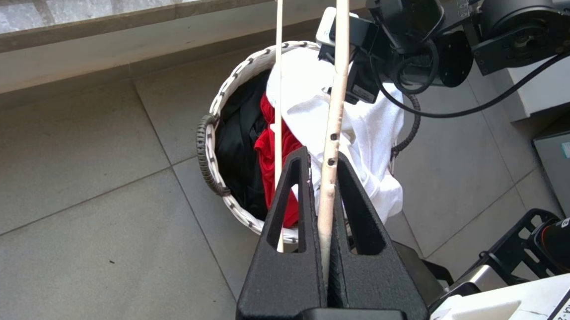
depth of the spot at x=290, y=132 55.0 cm
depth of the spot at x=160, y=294 77.5 cm
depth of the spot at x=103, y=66 75.1 cm
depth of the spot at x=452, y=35 32.6 cm
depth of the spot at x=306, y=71 55.8 cm
